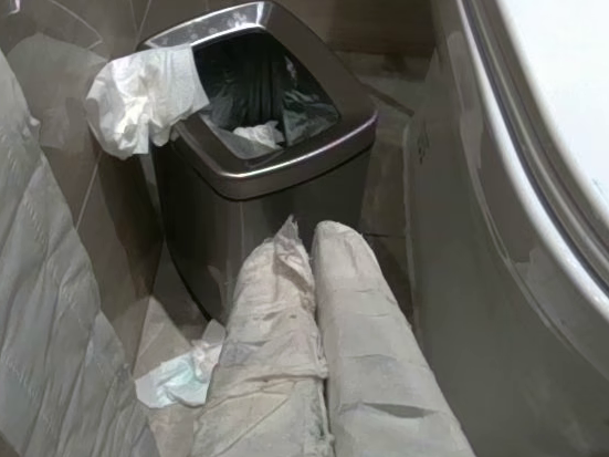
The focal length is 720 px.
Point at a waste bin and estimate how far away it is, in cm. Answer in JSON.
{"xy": [240, 185], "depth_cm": 65.6}
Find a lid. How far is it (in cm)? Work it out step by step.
Position in the image: (274, 76)
Opposite edges: (180, 123), (345, 68)
Apparent size = √((345 − 180)² + (123 − 68)²) = 174 px
Actual size ≈ 17.9 cm
Distance = focal length × actual size / apparent size = 720 × 17.9 / 174 = 74.1 cm
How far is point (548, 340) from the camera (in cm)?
49.4
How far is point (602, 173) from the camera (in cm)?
40.5
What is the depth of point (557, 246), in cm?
42.5
